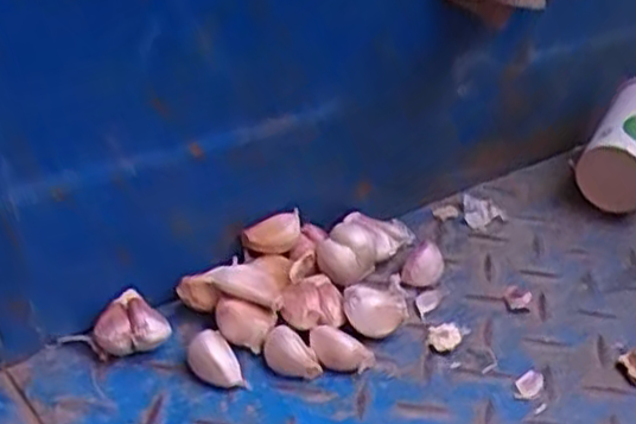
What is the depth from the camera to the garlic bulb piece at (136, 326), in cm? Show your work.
Edges: (105, 354), (152, 307)
True size parallel to the image plane ≈ 3.3 cm
Size in pixels = √((152 - 105)² + (354 - 307)²) = 66 px
Focal length ≈ 840 px
Distance = focal length · true size / size in pixels = 840 · 3.3 / 66 = 42.0 cm
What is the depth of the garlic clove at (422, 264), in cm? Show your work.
Edges: (422, 240), (422, 289)
True size parallel to the image plane ≈ 2.8 cm
Size in pixels = 289 - 240 = 49 px
Distance = focal length · true size / size in pixels = 840 · 2.8 / 49 = 48.0 cm
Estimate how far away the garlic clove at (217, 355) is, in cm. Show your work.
Edges: (202, 330), (228, 389)
True size parallel to the image plane ≈ 3.1 cm
Size in pixels = √((228 - 202)² + (389 - 330)²) = 64 px
Distance = focal length · true size / size in pixels = 840 · 3.1 / 64 = 40.7 cm
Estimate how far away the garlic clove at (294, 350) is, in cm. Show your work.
Edges: (272, 328), (315, 378)
True size parallel to the image plane ≈ 3.3 cm
Size in pixels = √((315 - 272)² + (378 - 328)²) = 66 px
Distance = focal length · true size / size in pixels = 840 · 3.3 / 66 = 42.0 cm
